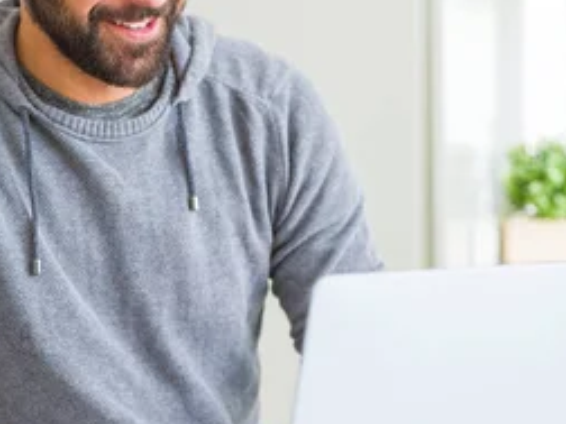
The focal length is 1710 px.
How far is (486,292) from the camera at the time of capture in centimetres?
129

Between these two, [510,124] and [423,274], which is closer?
[423,274]

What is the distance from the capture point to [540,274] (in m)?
1.31

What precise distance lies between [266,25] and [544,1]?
2.74 feet

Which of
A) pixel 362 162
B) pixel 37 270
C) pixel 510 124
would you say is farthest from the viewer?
pixel 510 124

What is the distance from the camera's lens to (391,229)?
2932 millimetres

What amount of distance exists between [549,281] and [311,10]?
1.69 m

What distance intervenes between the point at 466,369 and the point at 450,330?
4 centimetres

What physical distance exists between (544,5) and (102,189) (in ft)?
6.08

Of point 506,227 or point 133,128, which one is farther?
point 506,227

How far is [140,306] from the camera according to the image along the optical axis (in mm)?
1931

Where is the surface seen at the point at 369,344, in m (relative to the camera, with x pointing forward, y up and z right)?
(1.24, -0.10, 0.06)

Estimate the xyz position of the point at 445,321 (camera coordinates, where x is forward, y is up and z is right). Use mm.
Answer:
(1271, -81, 120)

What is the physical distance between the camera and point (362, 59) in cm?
294

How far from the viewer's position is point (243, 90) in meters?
2.04

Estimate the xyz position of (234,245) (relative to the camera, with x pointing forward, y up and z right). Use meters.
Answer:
(1.99, -0.04, -0.06)

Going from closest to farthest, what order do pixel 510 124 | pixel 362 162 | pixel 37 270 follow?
1. pixel 37 270
2. pixel 362 162
3. pixel 510 124

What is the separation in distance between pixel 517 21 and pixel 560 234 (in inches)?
21.9

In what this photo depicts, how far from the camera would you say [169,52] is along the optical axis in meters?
2.00

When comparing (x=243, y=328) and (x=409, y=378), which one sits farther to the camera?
(x=243, y=328)

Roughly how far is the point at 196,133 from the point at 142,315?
229mm

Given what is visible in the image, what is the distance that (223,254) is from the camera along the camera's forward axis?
1.98 meters

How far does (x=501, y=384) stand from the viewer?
1322 millimetres
